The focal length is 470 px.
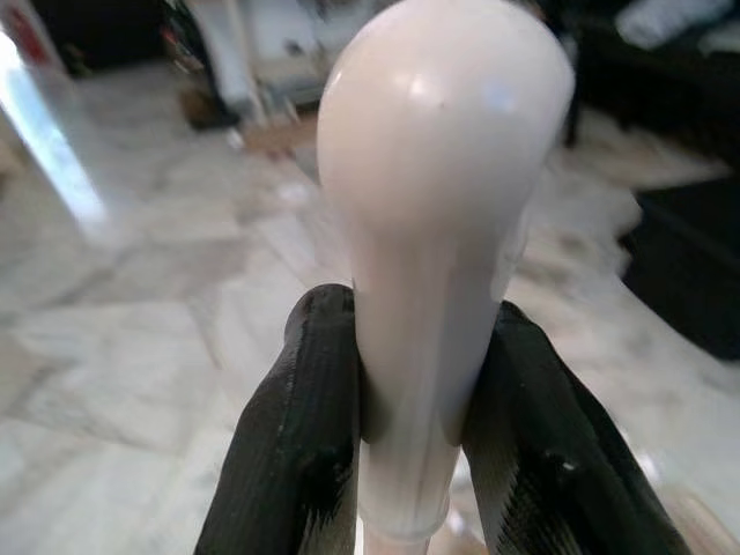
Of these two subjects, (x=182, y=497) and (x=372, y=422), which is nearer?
(x=372, y=422)

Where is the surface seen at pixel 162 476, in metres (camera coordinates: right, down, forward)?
(-0.419, 0.397, 0.932)

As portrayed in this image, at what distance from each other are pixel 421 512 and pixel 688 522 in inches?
36.61

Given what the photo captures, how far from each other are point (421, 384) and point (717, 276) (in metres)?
1.05

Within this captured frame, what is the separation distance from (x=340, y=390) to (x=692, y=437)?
104.8 centimetres

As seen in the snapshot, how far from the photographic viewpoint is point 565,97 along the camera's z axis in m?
0.06

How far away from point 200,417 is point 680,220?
1.08 meters

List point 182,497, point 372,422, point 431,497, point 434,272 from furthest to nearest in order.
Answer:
point 182,497 > point 431,497 > point 372,422 > point 434,272

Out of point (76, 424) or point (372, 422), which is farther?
point (76, 424)

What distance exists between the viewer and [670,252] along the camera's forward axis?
99.5 cm

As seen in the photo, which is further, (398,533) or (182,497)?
(182,497)

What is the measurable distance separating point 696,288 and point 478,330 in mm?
1092

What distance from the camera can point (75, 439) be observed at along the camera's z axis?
1.02 meters

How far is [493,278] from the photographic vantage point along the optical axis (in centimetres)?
6.3

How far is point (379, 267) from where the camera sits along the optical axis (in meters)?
0.07

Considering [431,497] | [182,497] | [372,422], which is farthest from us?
[182,497]

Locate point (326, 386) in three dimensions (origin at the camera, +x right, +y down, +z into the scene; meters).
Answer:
(-0.007, 0.015, 0.065)

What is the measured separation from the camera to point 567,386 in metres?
0.07

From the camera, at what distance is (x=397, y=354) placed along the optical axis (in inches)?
2.63

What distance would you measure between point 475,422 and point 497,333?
0.049ft

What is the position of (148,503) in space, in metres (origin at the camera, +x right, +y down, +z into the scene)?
(-0.430, 0.433, 0.898)

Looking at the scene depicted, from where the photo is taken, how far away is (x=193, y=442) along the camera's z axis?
979 millimetres

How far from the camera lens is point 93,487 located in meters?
0.93
